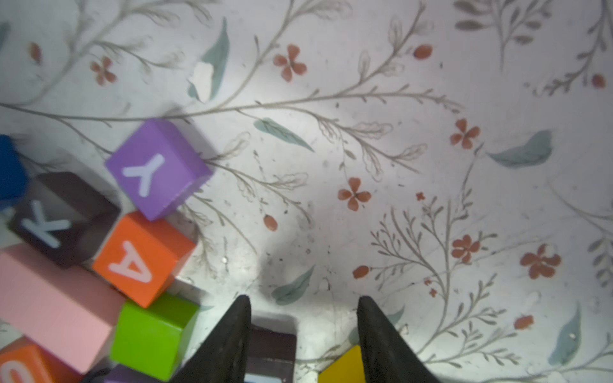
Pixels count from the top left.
**Rotate this image 180 degrees: would the green block at (154, 330) then appear higher than the purple block at (158, 169)?**
yes

**Counting pixel columns from the left edge, does the green block at (154, 330) come before the middle column?**
yes

**Measuring the purple block at (158, 169)'s sideways offset from the gripper along the camera's right-to-left axis, is it positive or negative?**
positive

